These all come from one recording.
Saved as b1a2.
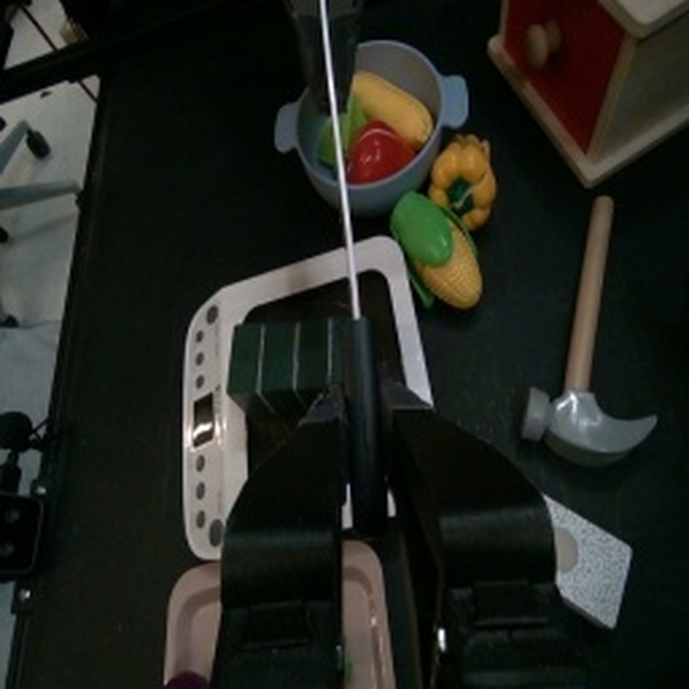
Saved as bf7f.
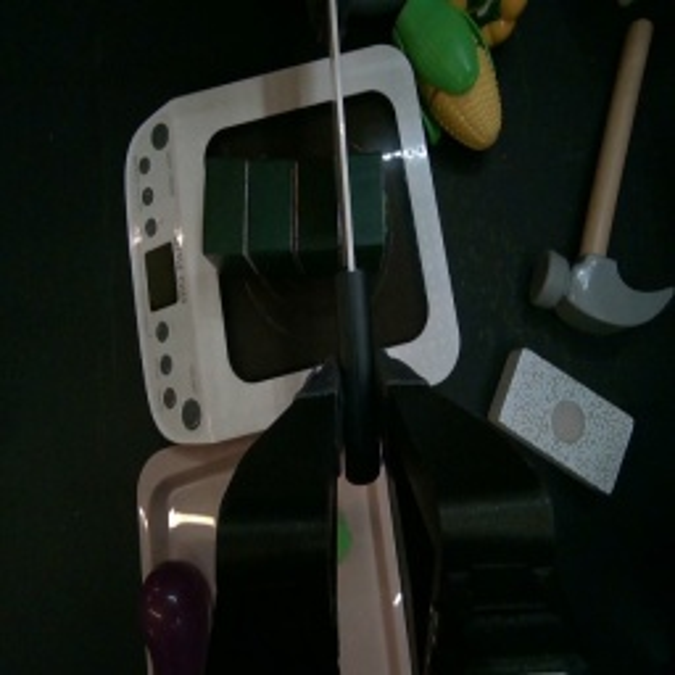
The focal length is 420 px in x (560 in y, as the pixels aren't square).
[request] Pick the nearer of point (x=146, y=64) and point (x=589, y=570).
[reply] point (x=589, y=570)
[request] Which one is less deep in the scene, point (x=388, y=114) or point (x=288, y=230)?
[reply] point (x=288, y=230)
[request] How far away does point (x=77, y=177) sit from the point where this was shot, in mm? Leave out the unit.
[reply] 300
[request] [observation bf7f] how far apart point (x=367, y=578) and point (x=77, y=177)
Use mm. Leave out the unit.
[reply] 294
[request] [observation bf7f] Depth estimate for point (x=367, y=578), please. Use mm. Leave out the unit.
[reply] 264
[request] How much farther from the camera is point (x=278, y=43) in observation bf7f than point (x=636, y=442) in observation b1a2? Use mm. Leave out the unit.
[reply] 41
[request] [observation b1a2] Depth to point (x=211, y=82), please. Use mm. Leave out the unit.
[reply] 536
